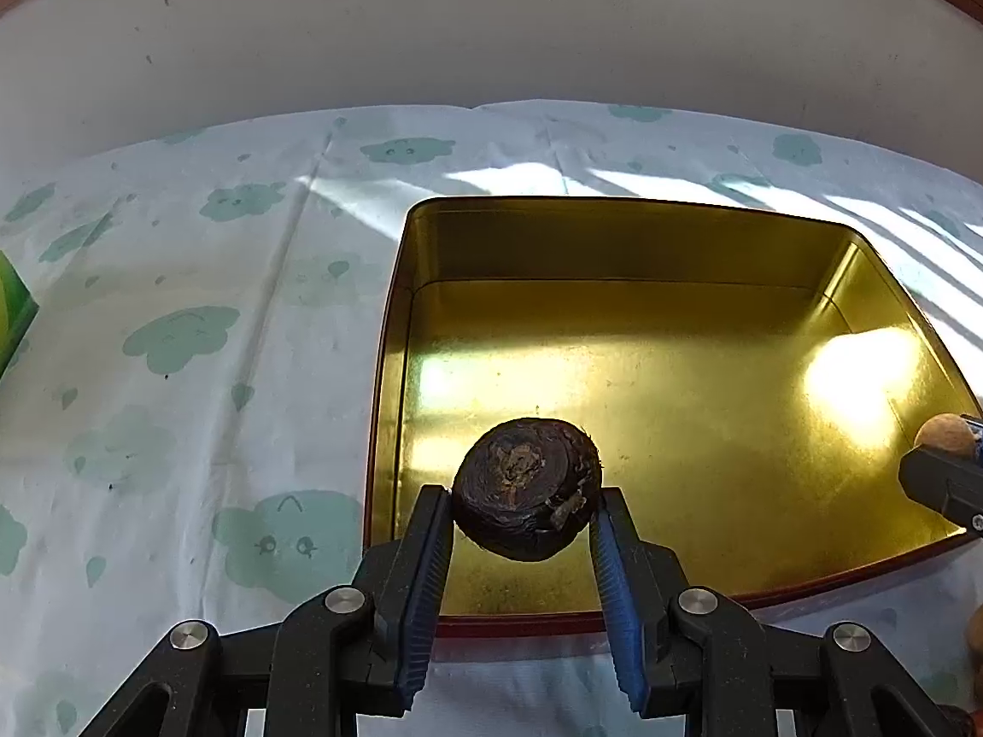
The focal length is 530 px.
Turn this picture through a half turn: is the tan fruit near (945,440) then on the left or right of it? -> left
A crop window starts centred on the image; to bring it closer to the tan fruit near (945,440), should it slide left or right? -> right
